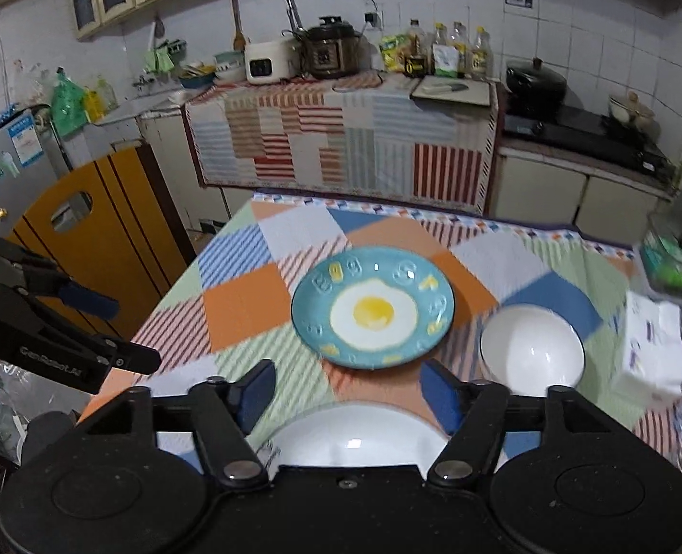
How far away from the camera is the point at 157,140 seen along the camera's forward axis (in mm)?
1615

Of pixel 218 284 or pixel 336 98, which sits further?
pixel 336 98

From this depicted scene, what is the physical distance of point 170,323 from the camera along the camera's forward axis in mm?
482

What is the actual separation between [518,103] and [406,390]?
129.2cm

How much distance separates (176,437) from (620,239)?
156.5 centimetres

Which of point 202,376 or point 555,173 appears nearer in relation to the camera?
point 202,376

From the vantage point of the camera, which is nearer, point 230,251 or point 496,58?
point 230,251

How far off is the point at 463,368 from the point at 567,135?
3.641ft

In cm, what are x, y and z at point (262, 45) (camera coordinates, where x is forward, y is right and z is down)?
(130.1, -34.4, -101.1)

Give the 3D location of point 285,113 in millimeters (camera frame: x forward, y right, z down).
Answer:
(1312, -221, -653)

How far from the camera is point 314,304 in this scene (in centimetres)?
46.2

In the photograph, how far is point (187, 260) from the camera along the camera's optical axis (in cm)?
74.6

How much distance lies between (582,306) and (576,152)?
955 mm

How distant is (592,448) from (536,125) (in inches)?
52.28

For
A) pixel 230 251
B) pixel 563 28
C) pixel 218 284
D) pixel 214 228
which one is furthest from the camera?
pixel 214 228

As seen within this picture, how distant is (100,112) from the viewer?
179.1 cm

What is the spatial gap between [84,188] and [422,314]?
24.65 inches

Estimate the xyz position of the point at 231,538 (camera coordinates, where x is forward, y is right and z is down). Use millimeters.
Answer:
(41, -17, 39)

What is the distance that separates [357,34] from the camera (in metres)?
1.294

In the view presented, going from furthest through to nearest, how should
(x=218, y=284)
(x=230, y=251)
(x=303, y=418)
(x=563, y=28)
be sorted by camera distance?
(x=563, y=28)
(x=230, y=251)
(x=218, y=284)
(x=303, y=418)

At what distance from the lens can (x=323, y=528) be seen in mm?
45

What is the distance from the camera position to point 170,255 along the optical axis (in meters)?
0.708

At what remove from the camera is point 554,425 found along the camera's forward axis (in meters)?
0.065
